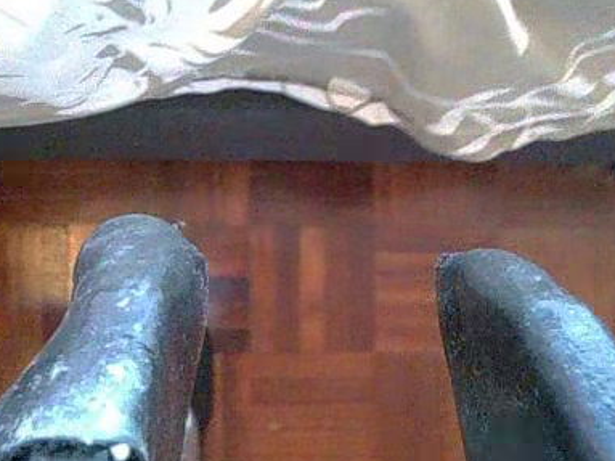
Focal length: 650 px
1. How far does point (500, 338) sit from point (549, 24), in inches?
10.1 in
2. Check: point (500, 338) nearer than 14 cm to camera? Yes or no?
yes
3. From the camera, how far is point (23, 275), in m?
I'd estimate 0.640 m.
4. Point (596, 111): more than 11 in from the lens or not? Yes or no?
yes
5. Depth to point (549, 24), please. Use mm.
295 mm from the camera.
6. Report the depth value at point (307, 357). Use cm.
I'd estimate 68.2 cm.
